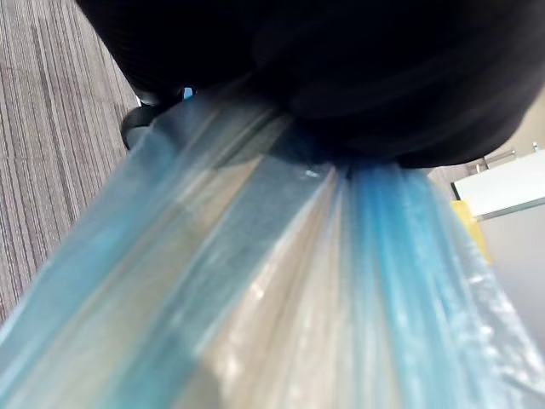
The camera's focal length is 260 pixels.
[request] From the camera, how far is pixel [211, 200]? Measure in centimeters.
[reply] Approximately 11.1 centimeters.
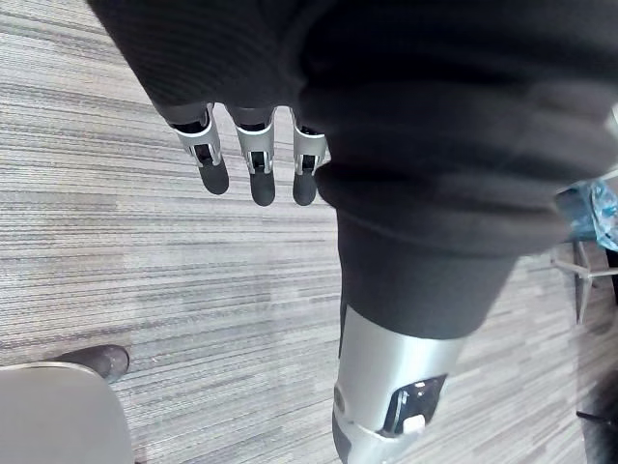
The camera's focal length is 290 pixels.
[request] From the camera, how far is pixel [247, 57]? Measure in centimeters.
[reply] Approximately 6.2 centimeters.
